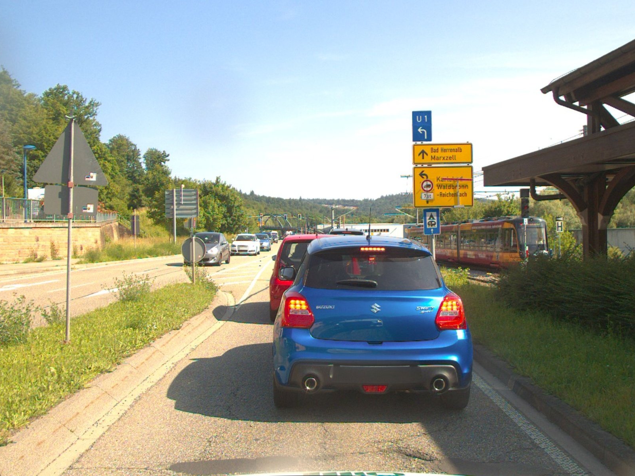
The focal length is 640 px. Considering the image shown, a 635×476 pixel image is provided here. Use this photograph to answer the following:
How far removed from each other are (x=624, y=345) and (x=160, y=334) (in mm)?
5908

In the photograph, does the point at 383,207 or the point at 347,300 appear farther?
the point at 383,207

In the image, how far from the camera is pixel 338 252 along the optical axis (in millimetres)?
5547

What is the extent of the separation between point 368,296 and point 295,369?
0.81 metres

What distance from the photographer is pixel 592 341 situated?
26.5 feet

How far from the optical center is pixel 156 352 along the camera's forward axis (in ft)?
25.2

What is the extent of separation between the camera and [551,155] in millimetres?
11437

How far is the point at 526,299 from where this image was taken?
425 inches

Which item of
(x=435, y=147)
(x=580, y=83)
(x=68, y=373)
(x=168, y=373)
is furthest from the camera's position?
(x=435, y=147)

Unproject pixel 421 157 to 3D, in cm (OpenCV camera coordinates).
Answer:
(313, -231, 1922)

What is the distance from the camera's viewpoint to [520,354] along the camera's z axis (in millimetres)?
7187

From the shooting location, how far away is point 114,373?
6297 millimetres

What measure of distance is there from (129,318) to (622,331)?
21.9 ft

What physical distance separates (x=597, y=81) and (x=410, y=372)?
996 cm

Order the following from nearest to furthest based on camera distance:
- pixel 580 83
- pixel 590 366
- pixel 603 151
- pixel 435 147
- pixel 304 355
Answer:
pixel 304 355 → pixel 590 366 → pixel 603 151 → pixel 580 83 → pixel 435 147

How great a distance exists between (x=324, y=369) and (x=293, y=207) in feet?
4.25

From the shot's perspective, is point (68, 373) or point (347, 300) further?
point (68, 373)

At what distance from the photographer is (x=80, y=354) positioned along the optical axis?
692 centimetres

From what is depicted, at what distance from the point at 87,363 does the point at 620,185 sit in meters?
10.1

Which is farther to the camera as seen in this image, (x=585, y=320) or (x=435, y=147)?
(x=435, y=147)

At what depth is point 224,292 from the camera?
1611 centimetres

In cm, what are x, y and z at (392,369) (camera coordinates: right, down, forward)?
(61, 101, 519)

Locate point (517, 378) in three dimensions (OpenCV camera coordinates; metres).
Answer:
(2.03, 1.36, 6.50)
